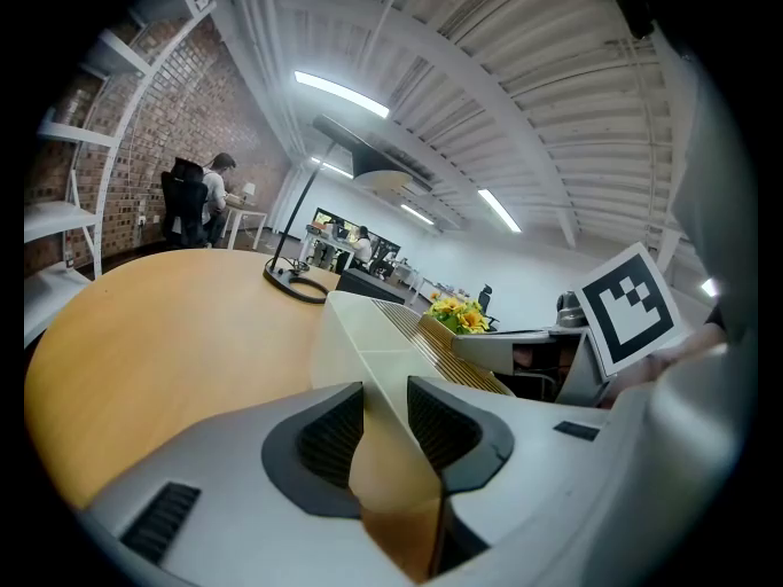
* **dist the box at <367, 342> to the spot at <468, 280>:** 454.3 centimetres.
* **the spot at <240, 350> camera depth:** 20.0 centimetres.
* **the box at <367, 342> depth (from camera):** 21.4 centimetres.
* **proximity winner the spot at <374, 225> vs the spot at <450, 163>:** The spot at <450, 163>.
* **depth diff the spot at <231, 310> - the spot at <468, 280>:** -401.6 centimetres.
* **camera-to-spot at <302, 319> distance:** 35.7 centimetres.
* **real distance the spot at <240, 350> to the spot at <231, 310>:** 11.0 centimetres.
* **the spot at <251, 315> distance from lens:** 27.8 centimetres.
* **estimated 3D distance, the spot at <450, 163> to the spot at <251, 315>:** 371.7 centimetres.
